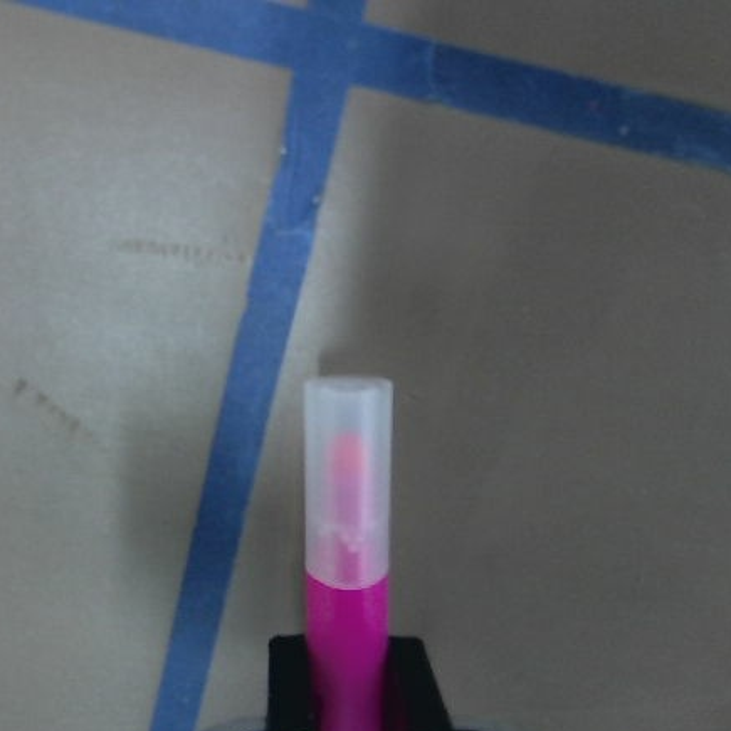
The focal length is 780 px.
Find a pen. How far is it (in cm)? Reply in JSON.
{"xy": [345, 410], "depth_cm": 13.7}
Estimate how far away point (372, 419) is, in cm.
13.8
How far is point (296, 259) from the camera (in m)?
0.151
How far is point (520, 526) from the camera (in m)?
0.167
